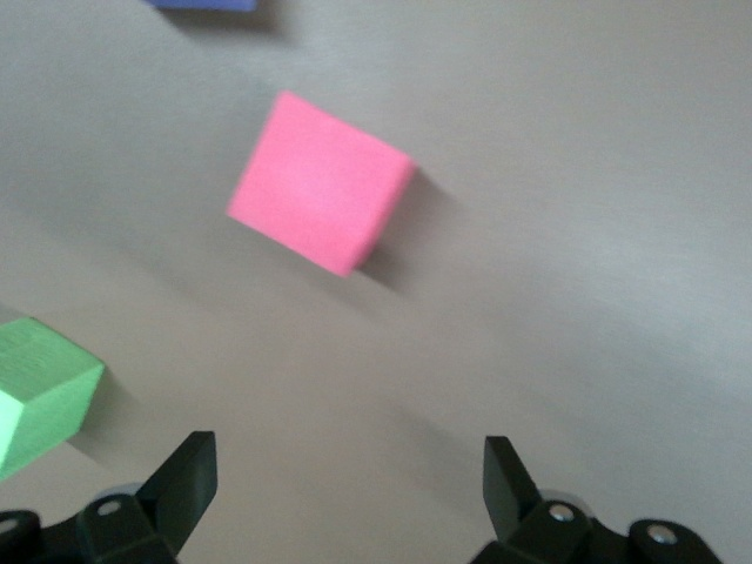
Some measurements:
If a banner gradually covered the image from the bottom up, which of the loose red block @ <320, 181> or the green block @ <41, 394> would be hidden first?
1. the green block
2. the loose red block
1
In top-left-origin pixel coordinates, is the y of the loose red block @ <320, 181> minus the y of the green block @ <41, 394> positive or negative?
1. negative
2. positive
1
